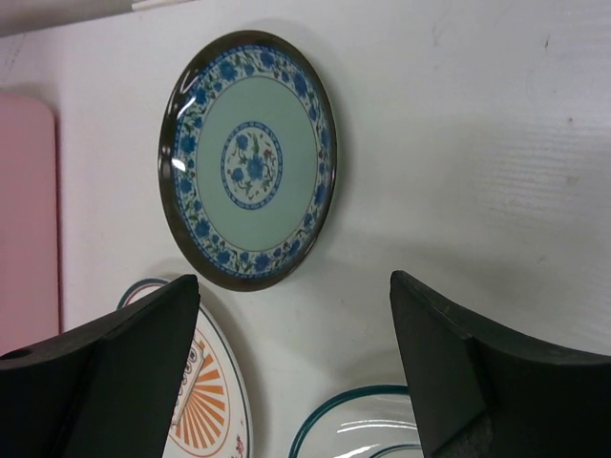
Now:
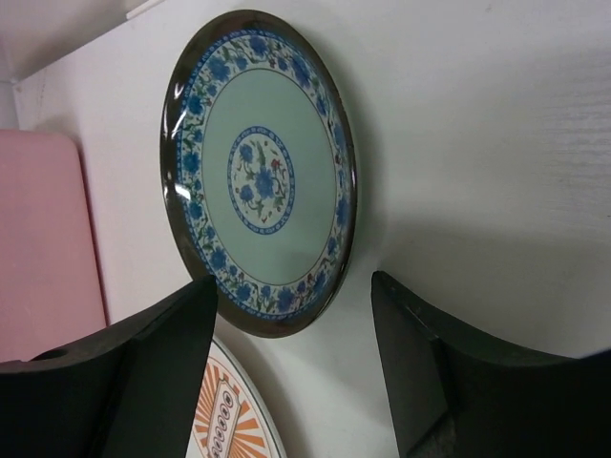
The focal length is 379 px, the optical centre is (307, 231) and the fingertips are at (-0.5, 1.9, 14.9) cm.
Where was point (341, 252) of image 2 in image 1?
[316, 223]
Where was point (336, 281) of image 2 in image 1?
[307, 247]
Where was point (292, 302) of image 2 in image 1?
[268, 264]
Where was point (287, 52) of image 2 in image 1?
[292, 69]
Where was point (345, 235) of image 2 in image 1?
[320, 210]
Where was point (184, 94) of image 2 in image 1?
[192, 87]
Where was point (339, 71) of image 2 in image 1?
[330, 88]
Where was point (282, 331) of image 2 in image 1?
[256, 286]
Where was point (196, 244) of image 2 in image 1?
[182, 214]
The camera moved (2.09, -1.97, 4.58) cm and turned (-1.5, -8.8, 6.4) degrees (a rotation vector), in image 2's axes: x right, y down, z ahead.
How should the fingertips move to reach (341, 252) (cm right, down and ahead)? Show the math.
Same point in image 1: (316, 223)
Lens distortion: small
Corrected for the turn = (316, 223) rotated by (1.5, 8.8, -6.4) degrees = (373, 209)
Parallax in y = 209 - 252 = -43 px
Pixels from centre = 209 - 231 = -22 px
Depth = (focal length * move down - pixels from centre * move ahead) / parallax = (379 * (-1.97) - (-22) * 4.58) / (-43) = (-746.63 - (-100.76)) / (-43) = -645.87 / (-43) = 15.0 cm
Right of the camera = (x - centre x) * depth / focal length = (341 - 307) * 15.0 / 379 = 1.3 cm
Down from the camera = (y - centre y) * depth / focal length = (252 - 231) * 15.0 / 379 = 0.8 cm
From the fingertips = (right, down, depth) - fingertips = (1.3, 0.8, 15.0) - (-0.5, 1.9, 14.9) = (1.8, -1.1, 0.1) cm
Would closing now pinch that exact spot? maybe
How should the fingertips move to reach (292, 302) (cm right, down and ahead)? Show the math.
Same point in image 1: (268, 264)
Lens distortion: small
Corrected for the turn = (268, 264) rotated by (1.5, 8.8, -6.4) degrees = (330, 255)
Parallax in y = 255 - 302 = -47 px
Pixels from centre = 255 - 231 = 24 px
Depth = (focal length * move down - pixels from centre * move ahead) / parallax = (379 * (-1.97) - 24 * 4.58) / (-47) = (-746.63 - 109.92) / (-47) = -856.55 / (-47) = 18.2 cm
Right of the camera = (x - centre x) * depth / focal length = (292 - 307) * 18.2 / 379 = -0.7 cm
Down from the camera = (y - centre y) * depth / focal length = (302 - 231) * 18.2 / 379 = 3.4 cm
From the fingertips = (right, down, depth) - fingertips = (-0.7, 3.4, 18.2) - (-0.5, 1.9, 14.9) = (-0.2, 1.5, 3.3) cm
Would closing now pinch that exact spot? no
